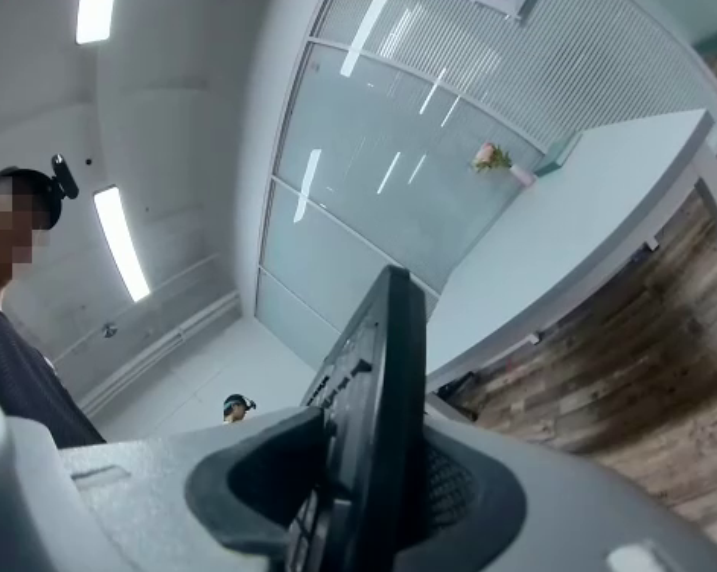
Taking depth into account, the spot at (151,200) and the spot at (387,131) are 260 centimetres apart.
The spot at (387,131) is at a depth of 125 centimetres.
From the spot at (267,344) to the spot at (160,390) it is 167 centimetres.
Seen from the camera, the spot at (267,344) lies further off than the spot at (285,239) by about 107 centimetres.
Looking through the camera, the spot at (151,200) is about 199 centimetres away.
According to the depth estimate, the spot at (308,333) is 276 centimetres from the camera.
